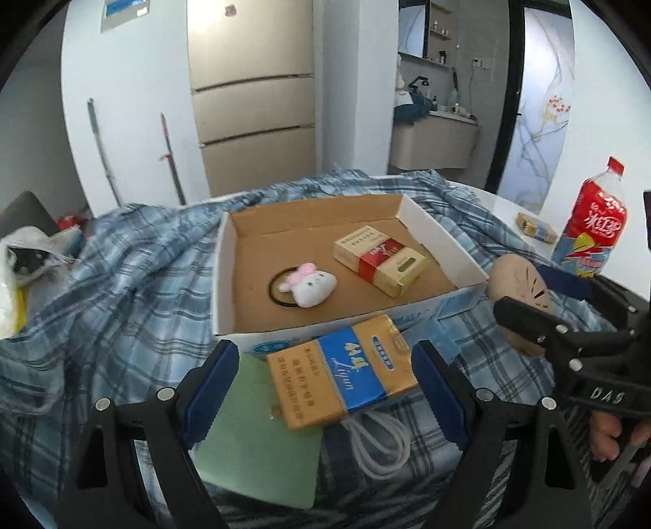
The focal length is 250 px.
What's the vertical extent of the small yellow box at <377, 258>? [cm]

2.5 cm

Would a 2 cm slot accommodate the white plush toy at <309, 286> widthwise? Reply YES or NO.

NO

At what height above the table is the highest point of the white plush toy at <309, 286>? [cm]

3.0 cm

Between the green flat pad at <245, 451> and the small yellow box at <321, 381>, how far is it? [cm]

6.2 cm

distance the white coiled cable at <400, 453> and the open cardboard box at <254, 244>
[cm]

26.4 cm

